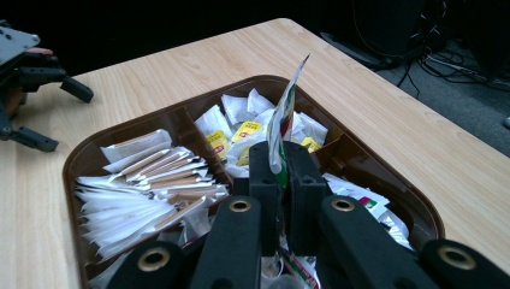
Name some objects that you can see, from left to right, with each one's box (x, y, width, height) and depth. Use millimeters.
brown plastic tray: [63, 75, 382, 213], 279 mm
white paper-wrapped wooden stick: [101, 129, 71, 35], 267 mm
white and yellow packet: [195, 105, 38, 35], 298 mm
white and yellow packet: [225, 130, 41, 48], 264 mm
white and yellow packet: [298, 112, 29, 34], 292 mm

